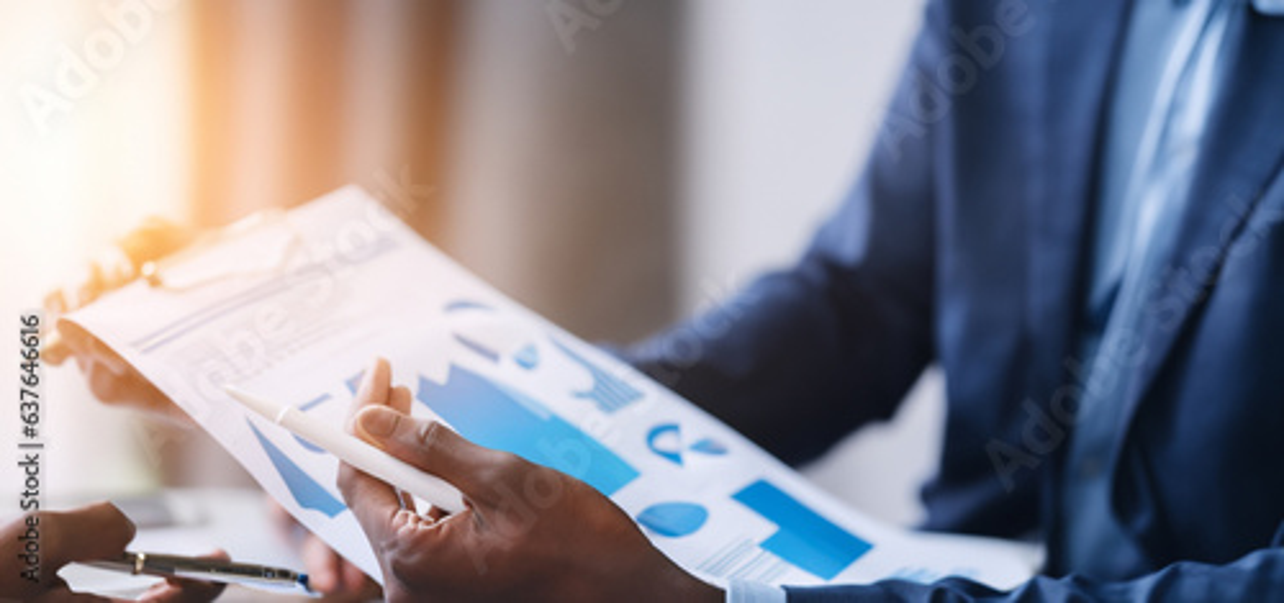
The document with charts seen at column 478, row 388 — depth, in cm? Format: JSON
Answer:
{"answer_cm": 53.2}
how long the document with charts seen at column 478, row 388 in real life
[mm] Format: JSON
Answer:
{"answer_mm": 270}
